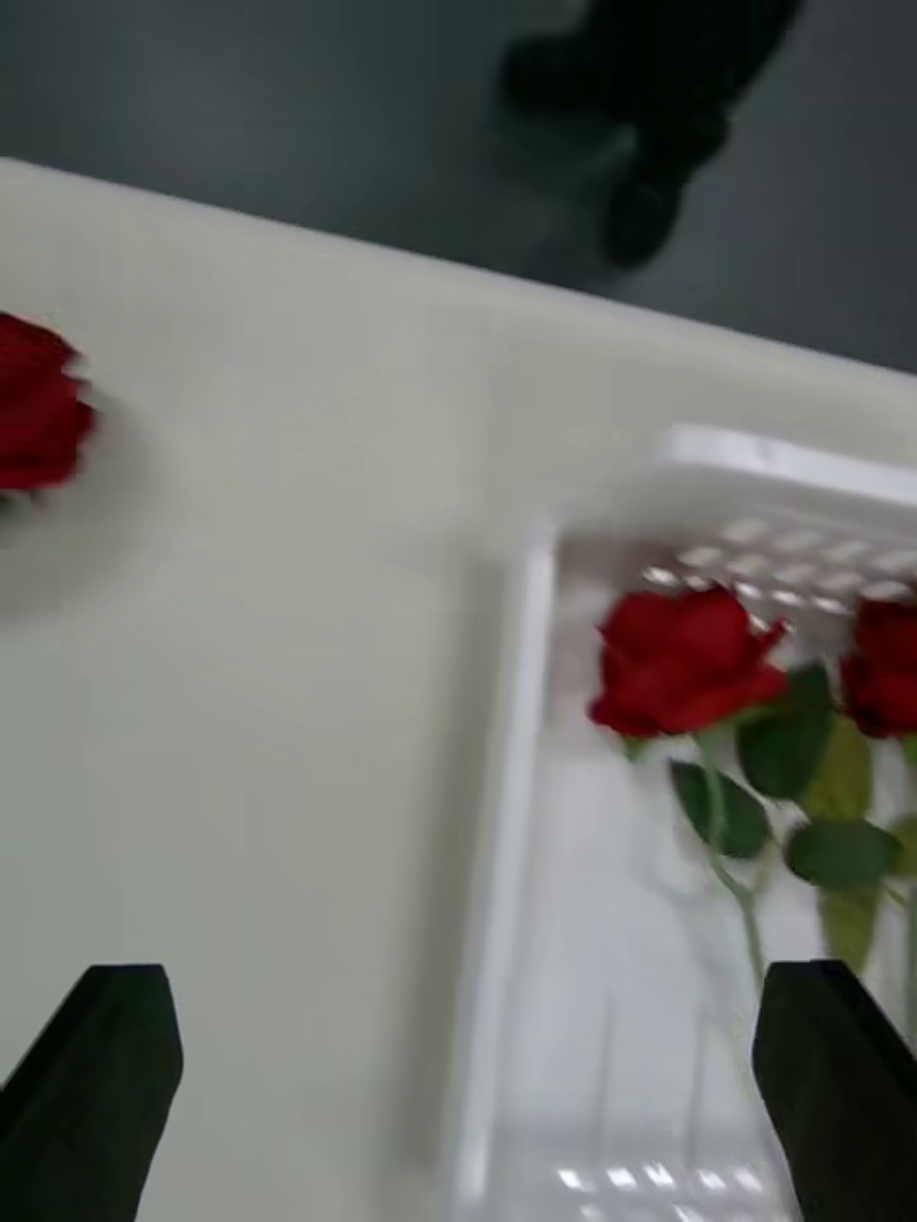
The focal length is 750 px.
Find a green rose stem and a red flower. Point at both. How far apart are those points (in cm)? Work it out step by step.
Green rose stem: at (717, 808), depth ~ 34.3 cm
Red flower: at (654, 663), depth ~ 32.0 cm
Difference across the image ~ 7.7 cm
Depth difference = 34.3 - 32.0 = 2.3 cm
Total distance = sqrt(difference across the image**2 + depth difference**2) = sqrt(7.7**2 + 2.3**2) = 8.0 cm
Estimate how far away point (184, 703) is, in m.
0.341
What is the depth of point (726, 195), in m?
1.308
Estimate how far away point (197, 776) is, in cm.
33.8
